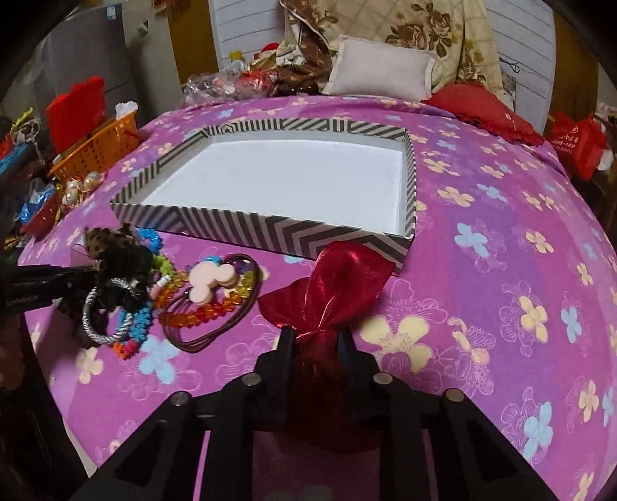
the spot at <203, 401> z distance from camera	6.9 centimeters
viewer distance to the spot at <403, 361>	12.3 centimeters
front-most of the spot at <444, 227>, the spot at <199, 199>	the spot at <444, 227>
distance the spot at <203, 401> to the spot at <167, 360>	8.4 centimeters
